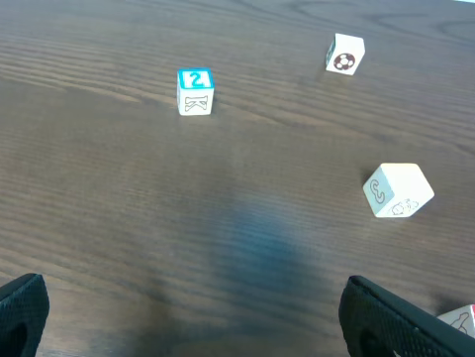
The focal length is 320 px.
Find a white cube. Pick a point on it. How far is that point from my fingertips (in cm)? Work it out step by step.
Where the fingertips would meet: pixel (188, 292), depth ≈ 9.5 cm
White cube: pixel (397, 188), depth ≈ 22.6 cm
Forward = object depth - fingertip depth = 22.6 - 9.5 = 13.1 cm
Right of the fingertips ≈ 14.7 cm
Down from the fingertips ≈ -2.7 cm
Distance = sqrt(forward^2 + right^2 + down^2) = sqrt(13.1^2 + 14.7^2 + (-2.7)^2) = 19.9 cm
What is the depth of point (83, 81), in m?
0.324
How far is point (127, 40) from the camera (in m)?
0.375
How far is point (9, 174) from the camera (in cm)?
25.2
